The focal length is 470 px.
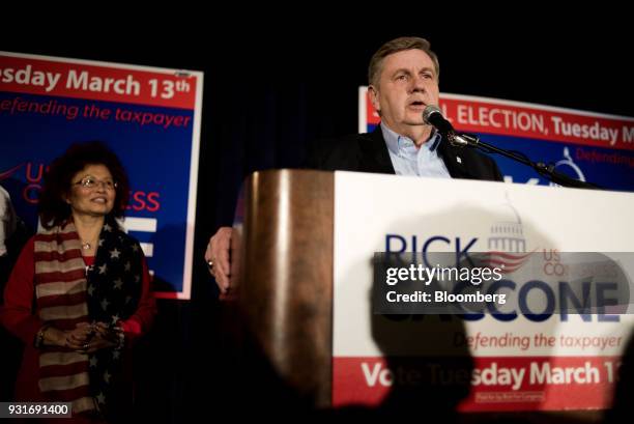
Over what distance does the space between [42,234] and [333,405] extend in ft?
6.34

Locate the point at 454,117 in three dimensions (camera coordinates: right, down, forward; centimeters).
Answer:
(82, -56, 281)

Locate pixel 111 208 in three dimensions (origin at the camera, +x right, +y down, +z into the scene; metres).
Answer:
(-1.00, -0.02, 2.30)

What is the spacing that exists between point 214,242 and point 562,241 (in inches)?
28.4

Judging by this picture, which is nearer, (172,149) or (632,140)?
(172,149)

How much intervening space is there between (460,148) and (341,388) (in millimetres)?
1147

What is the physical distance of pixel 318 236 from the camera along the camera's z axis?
2.35ft

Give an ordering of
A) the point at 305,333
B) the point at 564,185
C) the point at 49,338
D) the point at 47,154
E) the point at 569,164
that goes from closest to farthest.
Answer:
1. the point at 305,333
2. the point at 564,185
3. the point at 49,338
4. the point at 47,154
5. the point at 569,164

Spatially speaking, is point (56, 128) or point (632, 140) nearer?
point (56, 128)

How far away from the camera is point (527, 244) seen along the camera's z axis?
0.76 m

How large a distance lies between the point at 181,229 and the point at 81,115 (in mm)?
785

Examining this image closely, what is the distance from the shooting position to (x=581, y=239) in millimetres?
791

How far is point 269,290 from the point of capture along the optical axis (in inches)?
27.6

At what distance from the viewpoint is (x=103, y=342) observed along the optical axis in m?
1.99

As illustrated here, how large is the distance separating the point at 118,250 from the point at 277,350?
1715mm

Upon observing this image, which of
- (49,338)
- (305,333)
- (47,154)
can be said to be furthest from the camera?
(47,154)

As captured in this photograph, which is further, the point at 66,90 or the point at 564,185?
the point at 66,90

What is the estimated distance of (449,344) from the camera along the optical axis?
0.72 m

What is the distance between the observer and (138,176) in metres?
2.38

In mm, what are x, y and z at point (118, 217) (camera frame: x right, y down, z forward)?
(-976, 25, 2320)

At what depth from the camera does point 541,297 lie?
765 mm

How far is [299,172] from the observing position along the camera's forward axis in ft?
2.39

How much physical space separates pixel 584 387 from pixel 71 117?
2.45 m
